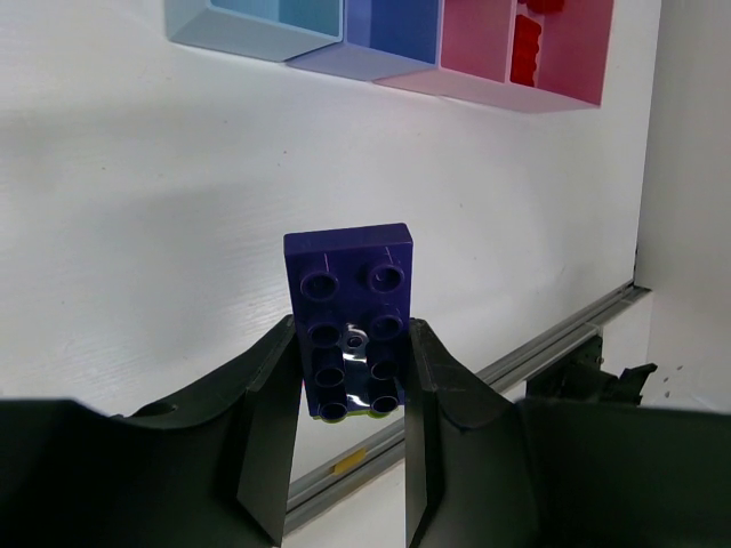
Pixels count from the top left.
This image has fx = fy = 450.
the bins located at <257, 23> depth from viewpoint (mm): 216
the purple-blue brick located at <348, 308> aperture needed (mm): 31
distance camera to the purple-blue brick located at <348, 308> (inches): 5
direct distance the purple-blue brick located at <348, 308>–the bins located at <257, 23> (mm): 171
